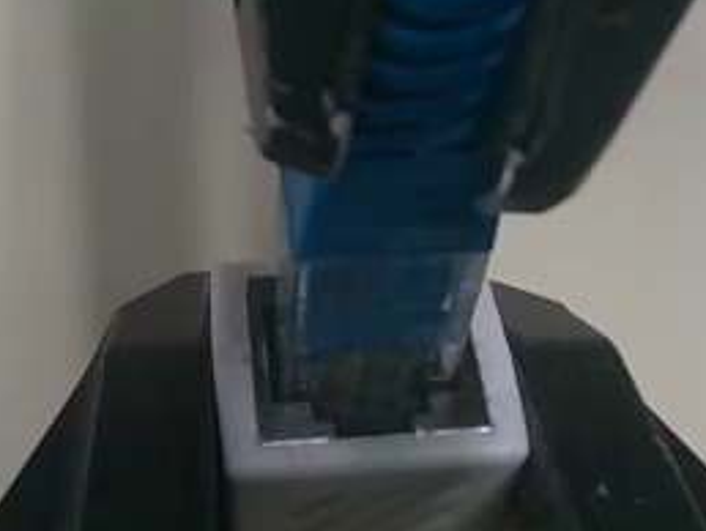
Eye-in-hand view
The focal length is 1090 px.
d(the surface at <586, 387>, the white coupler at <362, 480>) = 0.7 inches
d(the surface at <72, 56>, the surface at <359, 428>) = 2.9 inches
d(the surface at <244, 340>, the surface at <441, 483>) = 0.7 inches
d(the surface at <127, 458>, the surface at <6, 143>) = 2.5 inches
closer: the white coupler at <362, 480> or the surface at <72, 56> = the white coupler at <362, 480>
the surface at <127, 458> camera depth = 2.6 inches
